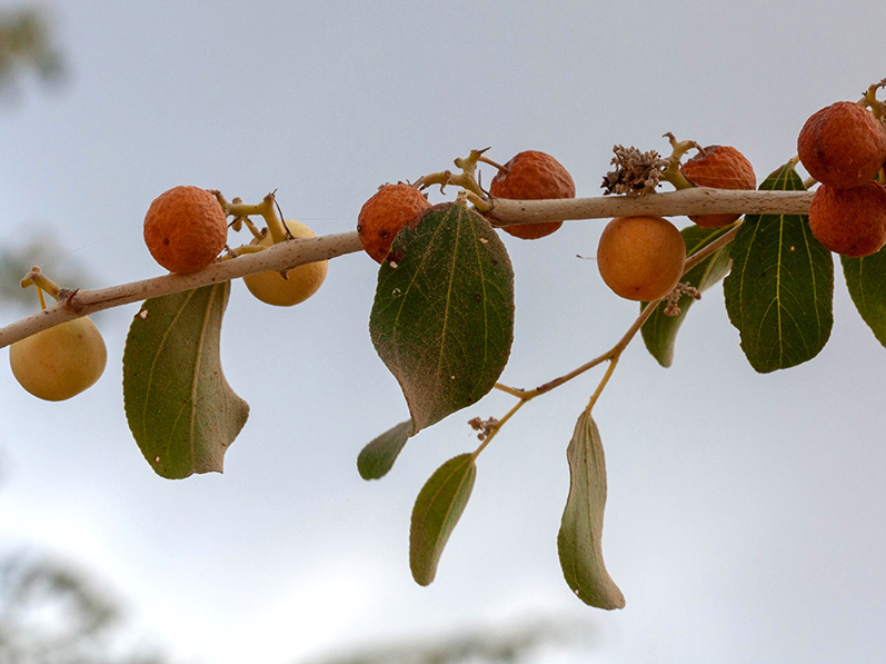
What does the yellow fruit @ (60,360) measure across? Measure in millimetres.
17mm, roughly.

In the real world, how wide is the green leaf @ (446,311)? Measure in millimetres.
About 23mm.

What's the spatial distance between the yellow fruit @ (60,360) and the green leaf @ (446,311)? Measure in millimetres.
~74mm

